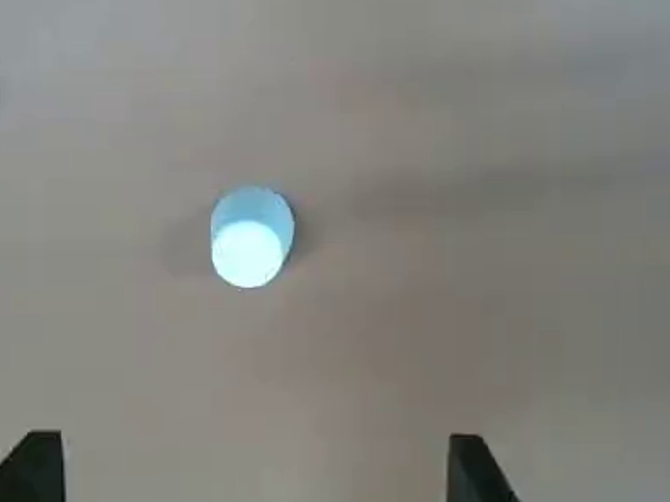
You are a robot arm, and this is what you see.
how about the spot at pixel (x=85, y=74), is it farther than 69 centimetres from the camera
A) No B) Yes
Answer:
A
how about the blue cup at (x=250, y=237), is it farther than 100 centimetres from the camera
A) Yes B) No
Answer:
B
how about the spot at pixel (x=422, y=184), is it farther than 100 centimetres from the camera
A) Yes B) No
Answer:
B
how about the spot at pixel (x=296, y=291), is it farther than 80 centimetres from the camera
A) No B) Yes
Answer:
A
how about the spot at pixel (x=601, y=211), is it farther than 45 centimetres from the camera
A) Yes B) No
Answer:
A
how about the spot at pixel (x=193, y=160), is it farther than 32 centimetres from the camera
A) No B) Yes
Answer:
B
